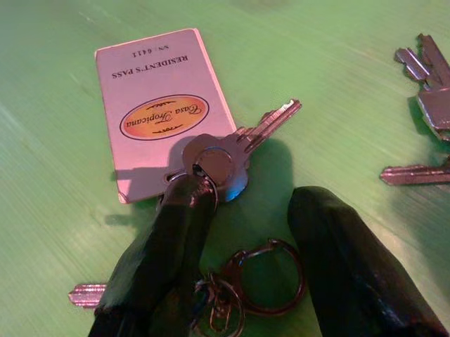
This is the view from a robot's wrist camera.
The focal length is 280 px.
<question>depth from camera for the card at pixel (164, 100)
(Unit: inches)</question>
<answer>About 4.8 in from the camera.</answer>
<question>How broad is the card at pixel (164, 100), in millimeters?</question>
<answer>I'd estimate 51 mm.</answer>
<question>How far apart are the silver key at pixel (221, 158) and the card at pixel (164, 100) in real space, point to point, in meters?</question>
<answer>0.040 m or so.</answer>
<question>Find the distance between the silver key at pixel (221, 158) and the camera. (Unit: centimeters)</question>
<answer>The camera is 10.6 cm from the silver key at pixel (221, 158).</answer>
